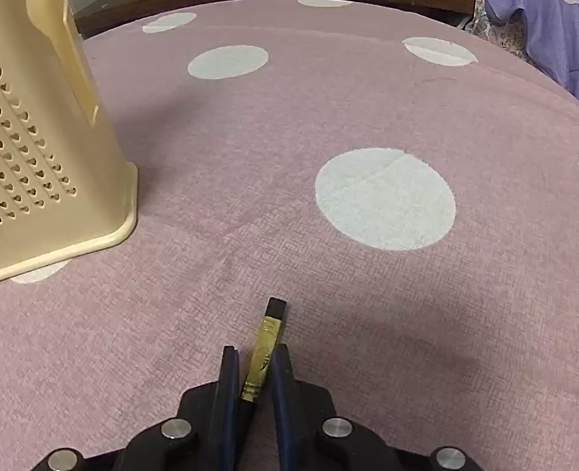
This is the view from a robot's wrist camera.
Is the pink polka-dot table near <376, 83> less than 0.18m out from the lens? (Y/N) N
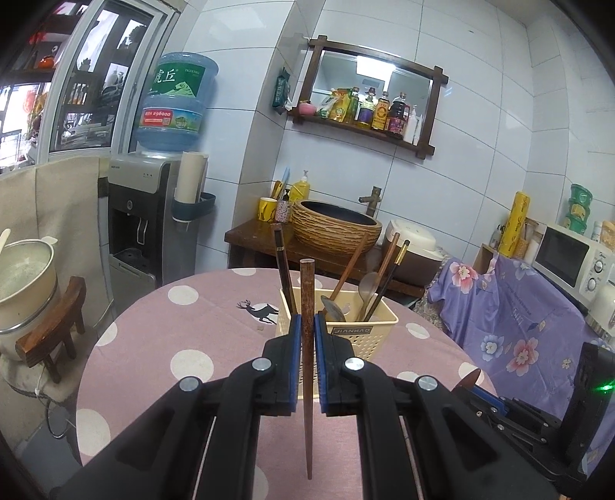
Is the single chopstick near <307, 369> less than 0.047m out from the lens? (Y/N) N
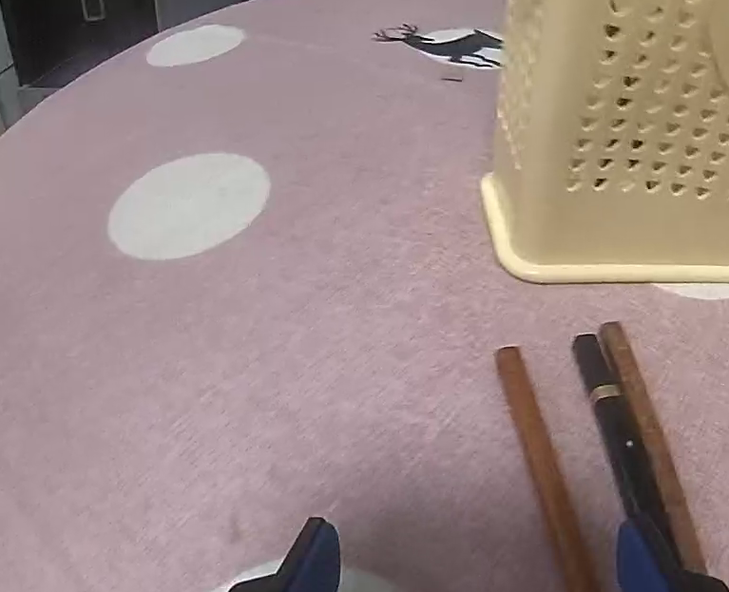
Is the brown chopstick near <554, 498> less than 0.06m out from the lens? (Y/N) N
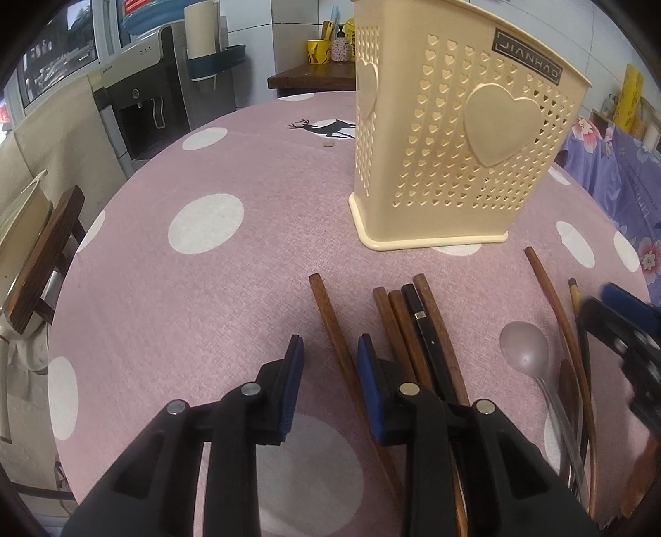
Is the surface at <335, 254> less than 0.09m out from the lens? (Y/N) N
